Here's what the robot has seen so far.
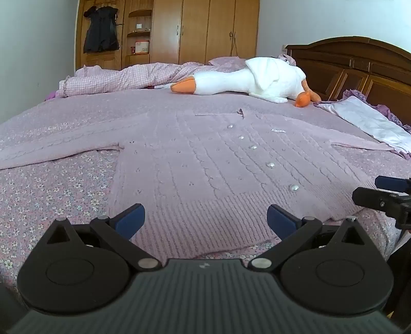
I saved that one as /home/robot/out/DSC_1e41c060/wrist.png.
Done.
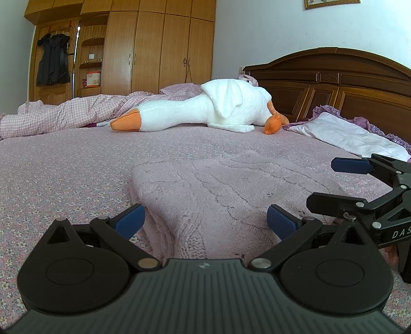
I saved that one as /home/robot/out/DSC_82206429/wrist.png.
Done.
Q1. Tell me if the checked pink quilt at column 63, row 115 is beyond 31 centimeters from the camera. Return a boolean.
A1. True

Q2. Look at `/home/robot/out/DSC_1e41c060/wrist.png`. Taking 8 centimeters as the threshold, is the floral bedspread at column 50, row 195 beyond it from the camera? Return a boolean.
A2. True

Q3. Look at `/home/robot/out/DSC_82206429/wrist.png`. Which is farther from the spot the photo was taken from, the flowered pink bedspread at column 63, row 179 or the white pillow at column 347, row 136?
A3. Looks like the white pillow.

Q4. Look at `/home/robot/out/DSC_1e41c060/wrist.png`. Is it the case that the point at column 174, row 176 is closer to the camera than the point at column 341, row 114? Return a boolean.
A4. True

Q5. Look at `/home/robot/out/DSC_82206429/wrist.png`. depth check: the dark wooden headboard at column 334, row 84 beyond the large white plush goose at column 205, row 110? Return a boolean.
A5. True

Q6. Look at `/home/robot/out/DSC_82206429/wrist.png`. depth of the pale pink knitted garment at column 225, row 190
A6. Looks like 19.8 centimeters.

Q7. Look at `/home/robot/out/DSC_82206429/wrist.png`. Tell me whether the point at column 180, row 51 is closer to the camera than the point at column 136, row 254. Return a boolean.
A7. False

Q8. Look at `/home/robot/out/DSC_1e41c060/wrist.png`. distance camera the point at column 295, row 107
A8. It's roughly 90.8 centimeters from the lens.

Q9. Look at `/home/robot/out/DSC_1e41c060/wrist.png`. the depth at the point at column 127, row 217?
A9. That's 10.8 centimeters.

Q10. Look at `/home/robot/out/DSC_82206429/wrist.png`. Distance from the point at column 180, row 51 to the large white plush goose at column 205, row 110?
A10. Approximately 221.7 centimeters.

